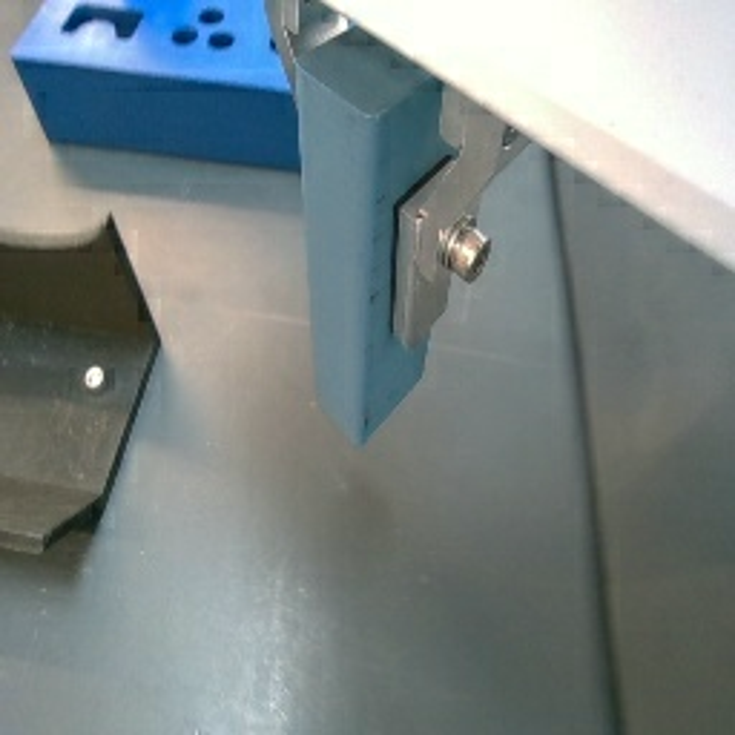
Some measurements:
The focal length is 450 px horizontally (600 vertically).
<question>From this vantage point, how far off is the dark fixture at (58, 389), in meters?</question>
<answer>Somewhere near 0.241 m.</answer>
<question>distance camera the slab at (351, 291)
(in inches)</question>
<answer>Maybe 5.0 in.</answer>
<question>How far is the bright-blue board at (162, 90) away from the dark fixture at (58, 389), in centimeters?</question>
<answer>Roughly 16.3 cm.</answer>
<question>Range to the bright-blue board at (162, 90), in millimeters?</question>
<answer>300 mm or so.</answer>
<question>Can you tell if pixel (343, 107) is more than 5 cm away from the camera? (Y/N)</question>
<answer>Y</answer>
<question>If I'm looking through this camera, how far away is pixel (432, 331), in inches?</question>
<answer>About 11.0 in.</answer>
